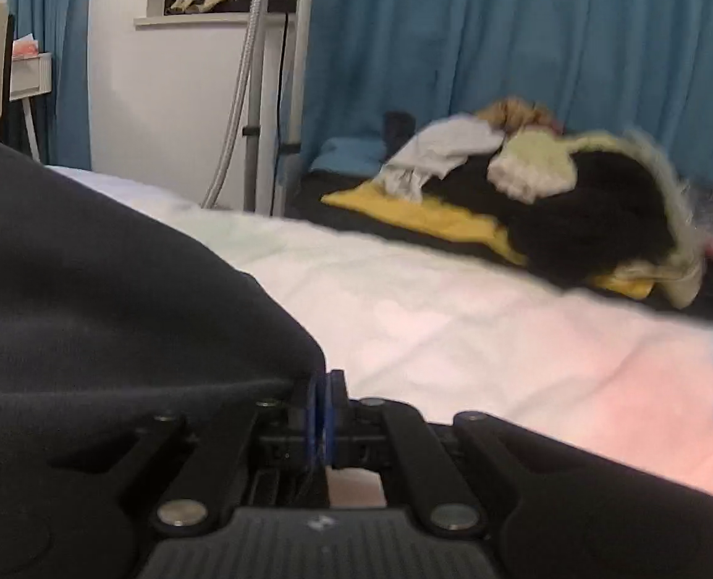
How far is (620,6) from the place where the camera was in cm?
93.9

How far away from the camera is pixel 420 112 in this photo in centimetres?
123.8

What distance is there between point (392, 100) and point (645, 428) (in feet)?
3.96

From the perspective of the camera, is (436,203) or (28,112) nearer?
(436,203)

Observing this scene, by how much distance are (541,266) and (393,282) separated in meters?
0.55

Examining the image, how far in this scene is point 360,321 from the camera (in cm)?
26.1

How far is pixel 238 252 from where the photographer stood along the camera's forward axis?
0.31 metres

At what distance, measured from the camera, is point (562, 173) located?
774 mm

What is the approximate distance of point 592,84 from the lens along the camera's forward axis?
1071mm

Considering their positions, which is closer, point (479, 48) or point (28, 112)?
point (479, 48)

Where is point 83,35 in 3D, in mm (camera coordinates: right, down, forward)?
(-1049, -992, 1367)

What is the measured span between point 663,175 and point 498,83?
551 mm

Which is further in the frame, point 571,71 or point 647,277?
point 571,71

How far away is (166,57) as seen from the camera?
137.7cm

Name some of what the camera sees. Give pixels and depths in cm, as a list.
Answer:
- bed (514,355): 24.8 cm

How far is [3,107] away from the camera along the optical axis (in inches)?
36.83

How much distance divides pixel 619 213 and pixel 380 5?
0.84 meters

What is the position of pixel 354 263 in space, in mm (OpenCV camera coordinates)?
(-1, -17, 314)
